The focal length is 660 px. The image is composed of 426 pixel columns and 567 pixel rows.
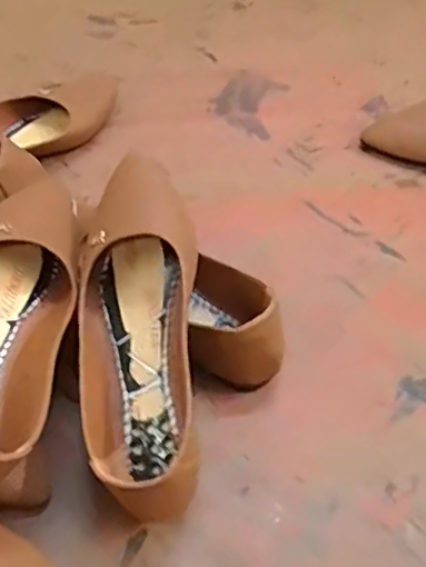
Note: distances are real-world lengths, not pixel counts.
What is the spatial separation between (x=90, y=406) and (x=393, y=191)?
1.215 feet

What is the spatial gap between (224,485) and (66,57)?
539 millimetres

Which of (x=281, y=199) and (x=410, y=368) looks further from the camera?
(x=281, y=199)

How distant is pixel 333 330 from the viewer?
1.729 ft

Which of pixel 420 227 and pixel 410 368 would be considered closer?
pixel 410 368

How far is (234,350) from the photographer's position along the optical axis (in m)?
0.445

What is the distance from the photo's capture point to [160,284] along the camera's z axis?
46.3 centimetres

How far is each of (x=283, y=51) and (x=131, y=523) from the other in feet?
1.889

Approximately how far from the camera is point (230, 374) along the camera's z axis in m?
0.460

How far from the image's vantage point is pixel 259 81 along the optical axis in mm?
746

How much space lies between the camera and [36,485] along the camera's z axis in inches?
16.39

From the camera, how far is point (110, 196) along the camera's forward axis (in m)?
0.473

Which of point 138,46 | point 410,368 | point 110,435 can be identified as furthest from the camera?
point 138,46

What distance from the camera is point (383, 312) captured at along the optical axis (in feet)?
1.771

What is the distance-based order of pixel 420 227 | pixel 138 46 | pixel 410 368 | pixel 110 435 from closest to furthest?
pixel 110 435
pixel 410 368
pixel 420 227
pixel 138 46

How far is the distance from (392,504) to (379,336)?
13.2 cm

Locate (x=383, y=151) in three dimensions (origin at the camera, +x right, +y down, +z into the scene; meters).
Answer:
(0.172, -0.134, 0.677)

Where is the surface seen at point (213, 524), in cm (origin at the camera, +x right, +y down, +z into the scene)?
(0.0, 15.3, 42.4)

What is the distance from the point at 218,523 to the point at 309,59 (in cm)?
55.5

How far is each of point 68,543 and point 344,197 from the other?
389 mm

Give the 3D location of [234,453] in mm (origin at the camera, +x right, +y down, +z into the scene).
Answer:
(14, 117, 458)

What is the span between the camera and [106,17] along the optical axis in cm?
79.2
